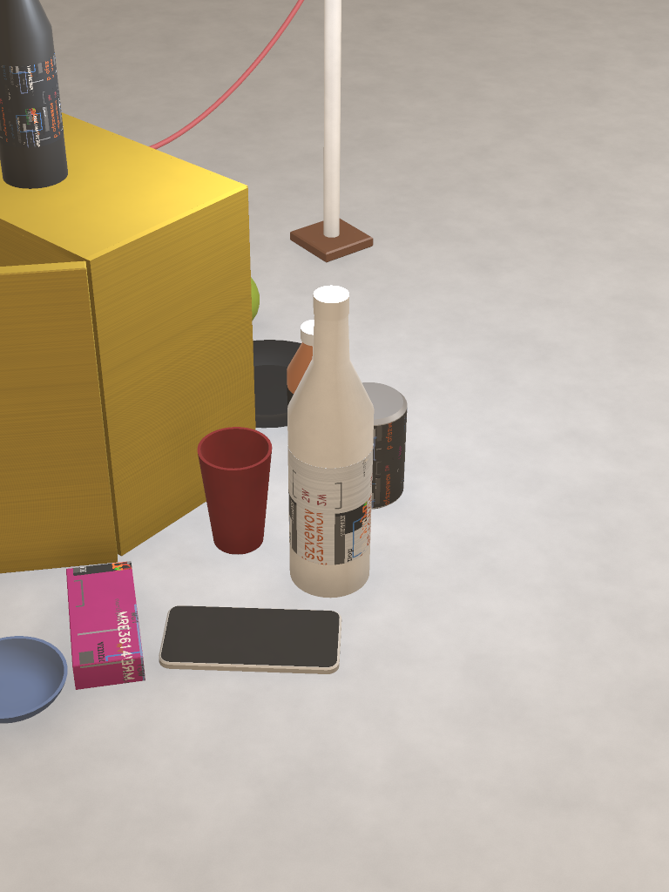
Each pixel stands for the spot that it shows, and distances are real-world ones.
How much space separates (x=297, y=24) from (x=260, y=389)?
124.4 cm

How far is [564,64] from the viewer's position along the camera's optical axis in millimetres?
2441

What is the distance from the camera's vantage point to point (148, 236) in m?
1.21

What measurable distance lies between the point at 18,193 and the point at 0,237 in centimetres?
34.5

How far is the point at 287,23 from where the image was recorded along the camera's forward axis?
1.66m

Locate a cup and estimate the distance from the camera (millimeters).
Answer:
(236, 487), 1295 millimeters

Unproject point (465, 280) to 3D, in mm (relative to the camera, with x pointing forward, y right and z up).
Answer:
(1801, 169, 213)

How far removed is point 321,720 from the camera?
1177 millimetres

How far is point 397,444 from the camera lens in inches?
54.14

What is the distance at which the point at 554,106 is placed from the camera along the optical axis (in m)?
2.28

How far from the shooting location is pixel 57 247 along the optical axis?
1.19 meters

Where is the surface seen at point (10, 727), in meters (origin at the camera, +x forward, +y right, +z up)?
(1.168, -0.271, -0.235)

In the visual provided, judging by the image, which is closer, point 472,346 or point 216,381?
point 216,381

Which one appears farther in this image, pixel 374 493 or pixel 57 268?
pixel 374 493

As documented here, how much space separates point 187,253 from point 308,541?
0.28 meters

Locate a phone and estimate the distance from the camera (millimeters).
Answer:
[251, 639], 1244 millimeters

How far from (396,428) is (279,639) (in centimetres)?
24.9

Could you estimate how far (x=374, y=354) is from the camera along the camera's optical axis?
1654 millimetres

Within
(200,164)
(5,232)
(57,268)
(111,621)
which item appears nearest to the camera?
(57,268)
